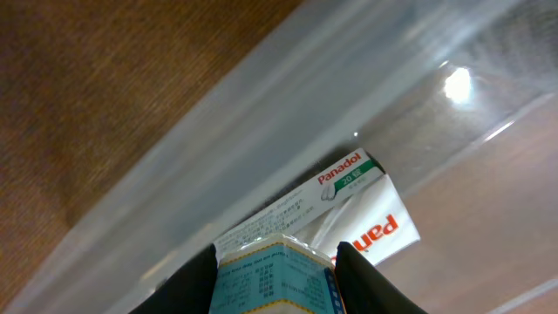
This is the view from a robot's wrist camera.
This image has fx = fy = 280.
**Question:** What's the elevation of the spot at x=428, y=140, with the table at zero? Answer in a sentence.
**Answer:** The spot at x=428, y=140 is 0.000 m above the table.

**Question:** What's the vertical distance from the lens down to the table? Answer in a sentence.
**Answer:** The camera is 0.122 m above the table.

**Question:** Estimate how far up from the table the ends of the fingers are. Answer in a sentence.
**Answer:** The tool tip's height over the table is 0.056 m.

